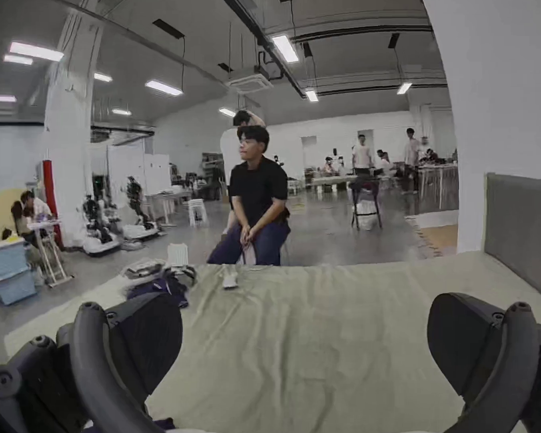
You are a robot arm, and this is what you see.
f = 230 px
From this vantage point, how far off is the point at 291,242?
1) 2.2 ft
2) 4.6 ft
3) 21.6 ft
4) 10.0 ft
4
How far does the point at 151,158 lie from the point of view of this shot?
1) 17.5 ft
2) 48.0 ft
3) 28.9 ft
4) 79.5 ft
1
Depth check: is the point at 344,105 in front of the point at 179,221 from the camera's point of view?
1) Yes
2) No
2
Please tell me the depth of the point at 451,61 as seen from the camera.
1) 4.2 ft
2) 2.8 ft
2
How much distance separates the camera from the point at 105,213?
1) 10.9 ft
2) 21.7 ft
1
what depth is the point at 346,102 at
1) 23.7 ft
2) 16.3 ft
1
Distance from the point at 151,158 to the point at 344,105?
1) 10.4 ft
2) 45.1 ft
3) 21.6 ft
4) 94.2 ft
3
